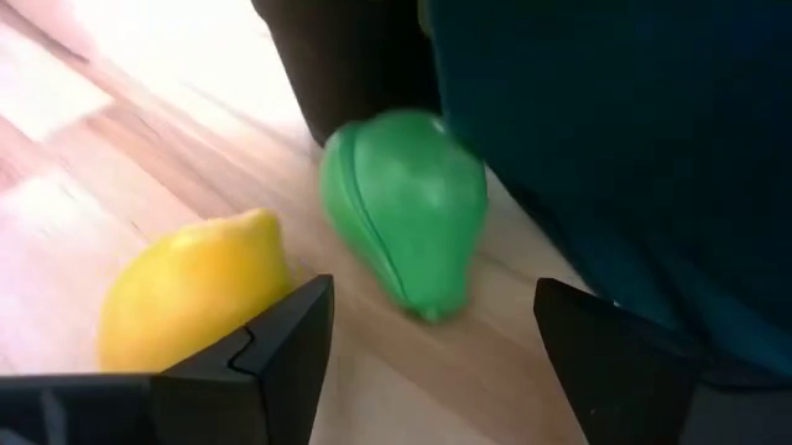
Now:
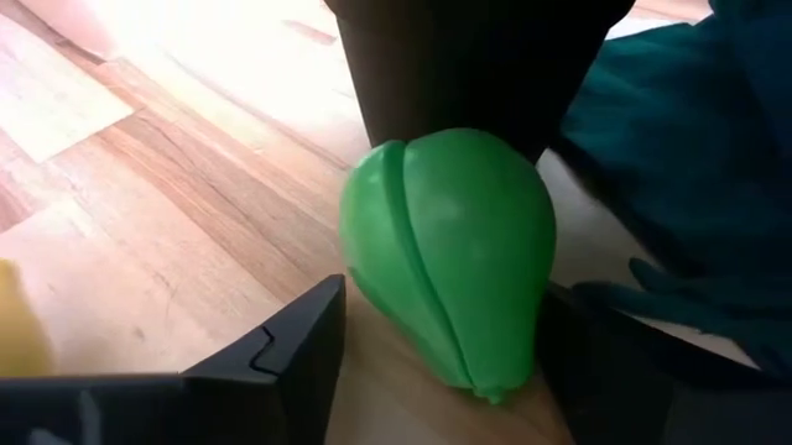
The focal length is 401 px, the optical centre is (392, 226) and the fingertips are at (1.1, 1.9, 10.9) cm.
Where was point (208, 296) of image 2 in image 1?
[171, 236]
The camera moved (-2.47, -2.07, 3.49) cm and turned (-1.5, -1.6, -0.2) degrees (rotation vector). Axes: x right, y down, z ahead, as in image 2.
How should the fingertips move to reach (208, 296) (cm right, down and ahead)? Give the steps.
Match in image 1: (171, 236)
Lens distortion: small
Without the rotation = (171, 236) rotated by (1.5, 1.6, 0.2) degrees = (185, 225)
Parallax in y = 225 - 296 = -71 px
Pixels from centre = 225 - 226 = -1 px
Depth = (focal length * move down - pixels from centre * move ahead) / parallax = (401 * (-2.07) - (-1) * 3.49) / (-71) = (-830.07 - (-3.49)) / (-71) = -826.58 / (-71) = 11.6 cm
Right of the camera = (x - centre x) * depth / focal length = (208 - 392) * 11.6 / 401 = -5.3 cm
Down from the camera = (y - centre y) * depth / focal length = (296 - 226) * 11.6 / 401 = 2.0 cm
Offset = (right, down, depth) - fingertips = (-5.3, 2.0, 11.6) - (1.1, 1.9, 10.9) = (-6.4, 0.1, 0.7) cm
Would the fingertips close on that exact spot? no
